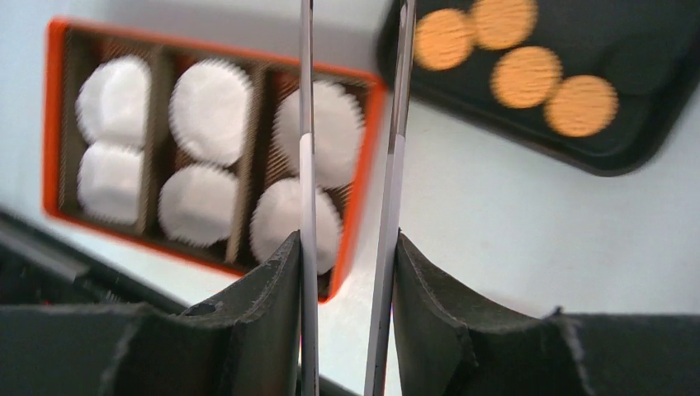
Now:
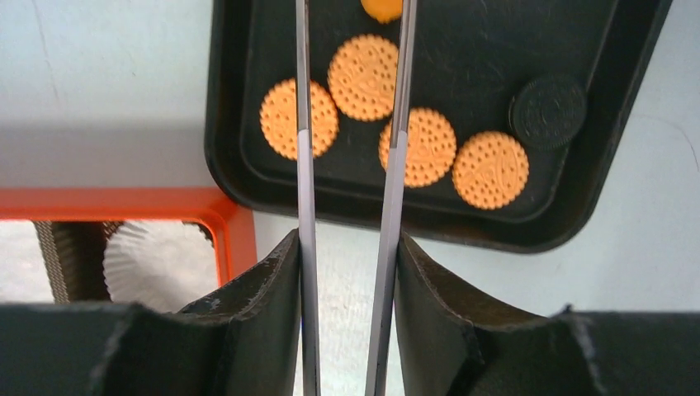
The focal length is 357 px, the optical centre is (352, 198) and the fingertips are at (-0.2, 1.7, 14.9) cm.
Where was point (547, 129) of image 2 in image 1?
[636, 78]
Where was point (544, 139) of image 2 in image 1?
[631, 85]
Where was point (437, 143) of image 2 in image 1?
[542, 74]
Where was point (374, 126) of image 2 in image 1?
[492, 55]
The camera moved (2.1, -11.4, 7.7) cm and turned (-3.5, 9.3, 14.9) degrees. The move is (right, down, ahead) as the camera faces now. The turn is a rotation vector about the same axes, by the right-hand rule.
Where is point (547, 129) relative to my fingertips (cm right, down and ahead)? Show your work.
Same point in image 1: (636, 78)
Lens distortion: small
With the camera's turn undone = (636, 78) rotated by (3.5, -9.3, -14.9) degrees = (520, 9)
Disparity in y = 9 − 129 = -120 px
Pixels from centre = 9 − 198 = -189 px
Depth = (focal length × move down − pixels from centre × move ahead) ÷ disparity = (357 × (-11.4) − (-189) × 7.7) ÷ (-120) = (-4069.8 − (-1455.3)) ÷ (-120) = -2614.5 ÷ (-120) = 21.8 cm
Right of the camera = (x − centre x) × depth ÷ focal length = (547 − 352) × 21.8 ÷ 357 = 11.9 cm
Down from the camera = (y − centre y) × depth ÷ focal length = (129 − 198) × 21.8 ÷ 357 = -4.2 cm
Offset = (right, down, depth) − fingertips = (11.9, -4.2, 21.8) − (-0.2, 1.7, 14.9) = (12.1, -5.9, 6.9) cm
If I closed now, would that point be between the fingertips? no
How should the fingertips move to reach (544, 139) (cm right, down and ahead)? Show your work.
Same point in image 1: (631, 85)
Lens distortion: small
With the camera's turn undone = (631, 85) rotated by (3.5, -9.3, -14.9) degrees = (517, 16)
Disparity in y = 16 − 139 = -123 px
Pixels from centre = 16 − 198 = -182 px
Depth = (focal length × move down − pixels from centre × move ahead) ÷ disparity = (357 × (-11.4) − (-182) × 7.7) ÷ (-123) = (-4069.8 − (-1401.4)) ÷ (-123) = -2668.4 ÷ (-123) = 21.7 cm
Right of the camera = (x − centre x) × depth ÷ focal length = (544 − 352) × 21.7 ÷ 357 = 11.7 cm
Down from the camera = (y − centre y) × depth ÷ focal length = (139 − 198) × 21.7 ÷ 357 = -3.6 cm
Offset = (right, down, depth) − fingertips = (11.7, -3.6, 21.7) − (-0.2, 1.7, 14.9) = (11.9, -5.3, 6.8) cm
If I closed now, would that point be between the fingertips? no
